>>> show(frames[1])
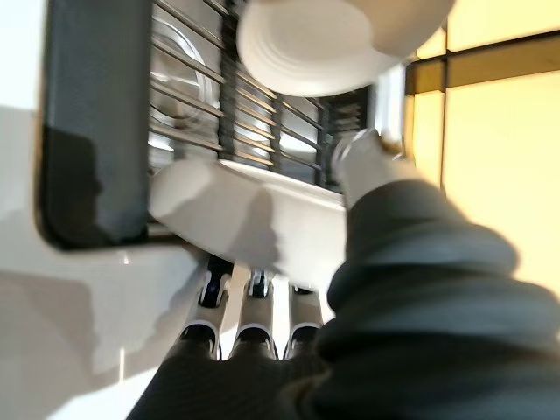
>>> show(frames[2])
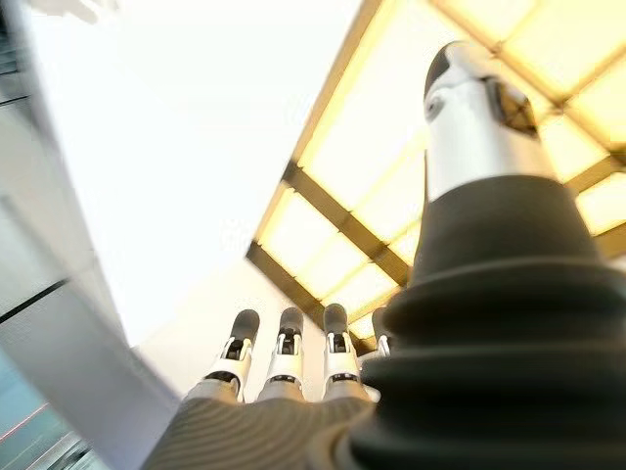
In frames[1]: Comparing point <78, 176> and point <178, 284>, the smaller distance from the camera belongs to point <78, 176>.
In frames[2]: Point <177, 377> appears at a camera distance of 95.5 centimetres.
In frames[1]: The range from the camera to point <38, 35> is 8.7 centimetres.
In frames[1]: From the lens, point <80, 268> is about 10.0 centimetres away.
